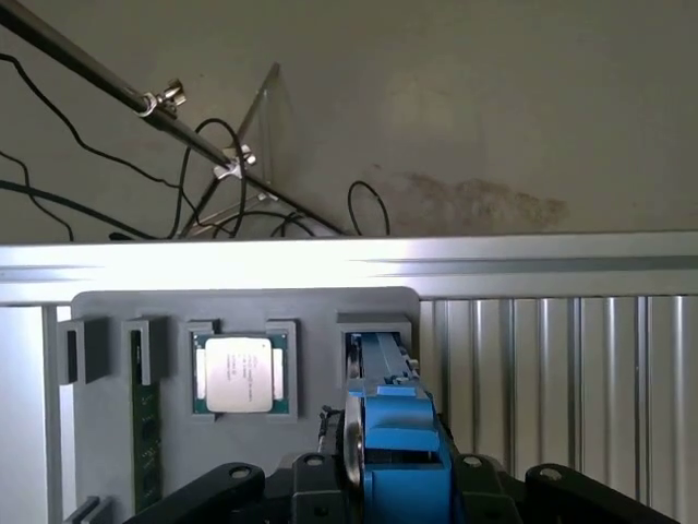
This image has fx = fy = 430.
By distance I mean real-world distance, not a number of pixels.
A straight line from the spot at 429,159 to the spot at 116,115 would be 82.8 centimetres long.
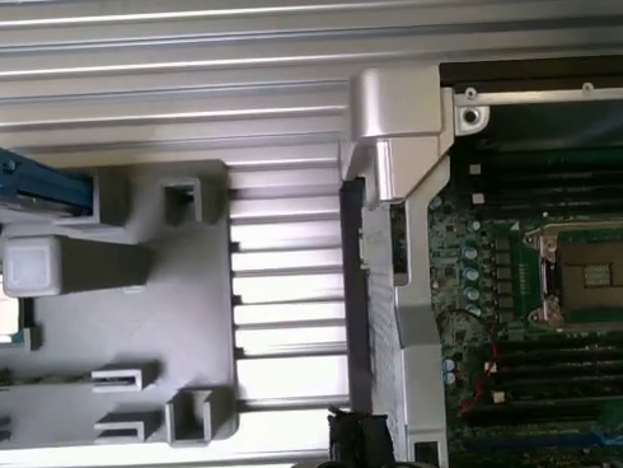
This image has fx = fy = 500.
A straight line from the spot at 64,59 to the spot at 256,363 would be 27.6 centimetres long.
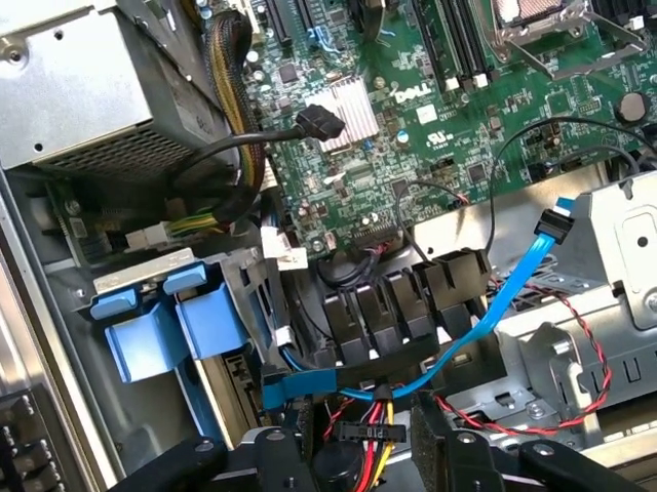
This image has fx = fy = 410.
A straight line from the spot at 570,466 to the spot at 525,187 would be 26.0 centimetres long.
